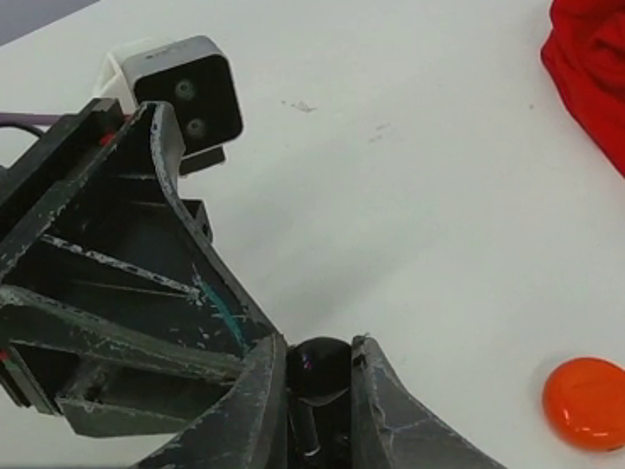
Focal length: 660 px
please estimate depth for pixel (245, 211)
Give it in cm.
I'd say 44.4 cm.

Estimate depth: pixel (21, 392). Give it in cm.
Roughly 20.6 cm from the viewpoint.

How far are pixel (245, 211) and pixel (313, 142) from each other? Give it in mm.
Around 80 mm.

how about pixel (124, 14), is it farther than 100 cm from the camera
no

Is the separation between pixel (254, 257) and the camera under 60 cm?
yes

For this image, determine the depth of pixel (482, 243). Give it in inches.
Pixel (482, 243) sits about 16.1 in away.

